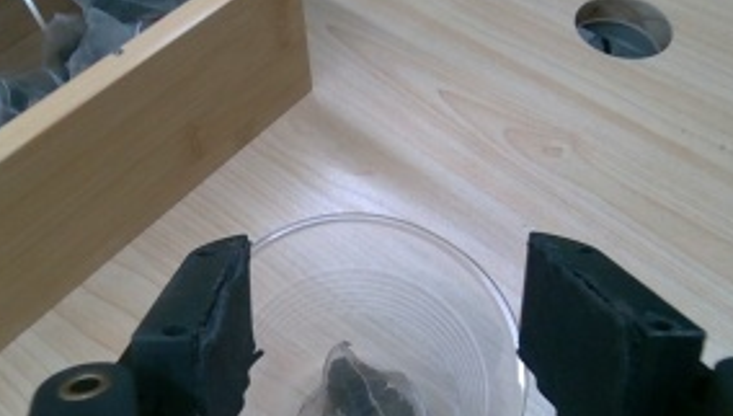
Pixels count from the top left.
Relative to the camera, pixel (x=225, y=133) sits at a depth of 9.9 in.
The camera is separated from pixel (x=403, y=104) by 11.1 in.
Measured from the camera, the farther of pixel (x=545, y=24) and pixel (x=274, y=133) is pixel (x=545, y=24).
The distance of pixel (x=274, y=133) from pixel (x=228, y=24) is about 2.6 in.
Checking pixel (x=187, y=360) against pixel (x=228, y=24), the farther from the camera turns out to be pixel (x=228, y=24).
The 3D distance between pixel (x=225, y=133) and pixel (x=187, y=360) comes to 7.6 in.
The camera is separated from pixel (x=612, y=76) by 11.4 in.
